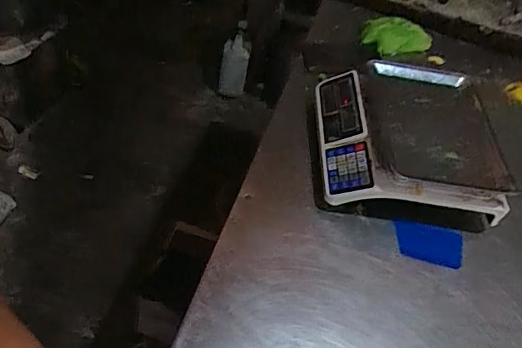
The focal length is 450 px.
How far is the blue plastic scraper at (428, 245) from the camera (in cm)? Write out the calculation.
Opposite edges: (396, 237), (463, 251)
True size ≈ 12.7 cm
Apparent size = √((463 - 396)² + (251 - 237)²) = 68 px
Distance from the camera = focal length · true size / apparent size = 450 · 12.7 / 68 = 84.0 cm
